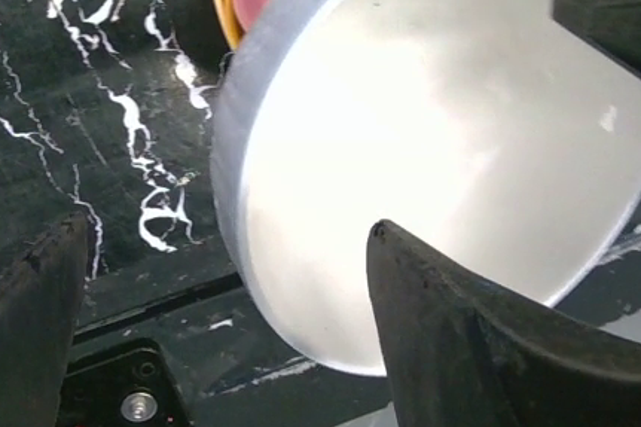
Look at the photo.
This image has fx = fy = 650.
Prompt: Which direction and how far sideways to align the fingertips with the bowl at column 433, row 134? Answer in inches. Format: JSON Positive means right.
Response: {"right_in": 2.4}

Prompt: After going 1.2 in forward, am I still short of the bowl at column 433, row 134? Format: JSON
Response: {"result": true}

